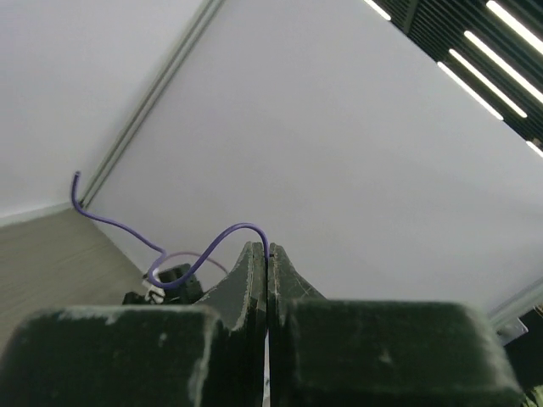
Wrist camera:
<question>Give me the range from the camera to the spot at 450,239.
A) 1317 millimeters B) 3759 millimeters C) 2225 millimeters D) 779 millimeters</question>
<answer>D)</answer>
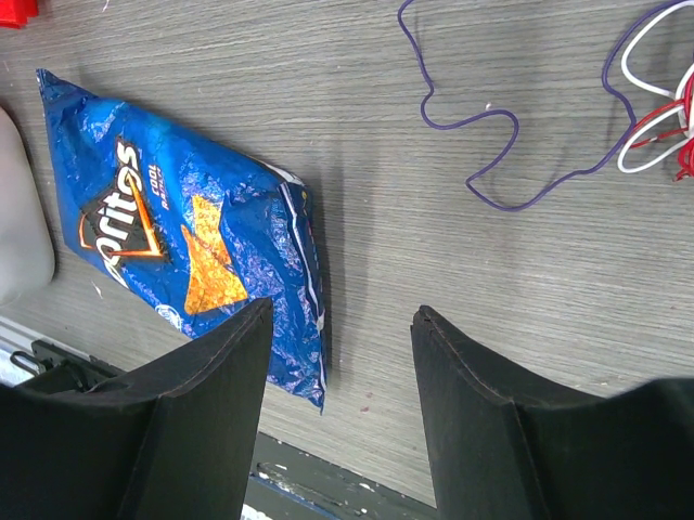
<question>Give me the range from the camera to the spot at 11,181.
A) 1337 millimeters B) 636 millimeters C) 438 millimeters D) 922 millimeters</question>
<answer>C)</answer>
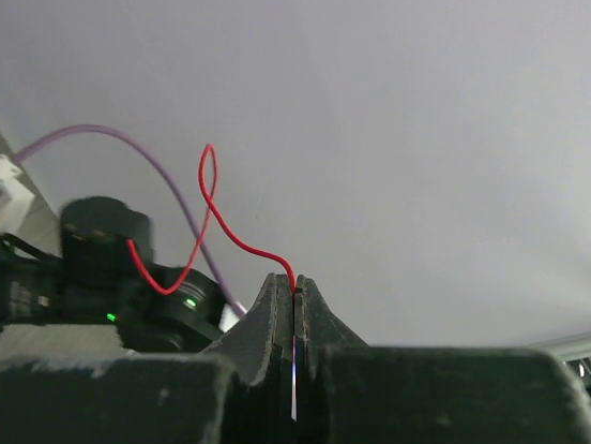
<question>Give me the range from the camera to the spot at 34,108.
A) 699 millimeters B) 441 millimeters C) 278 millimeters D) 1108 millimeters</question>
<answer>A)</answer>
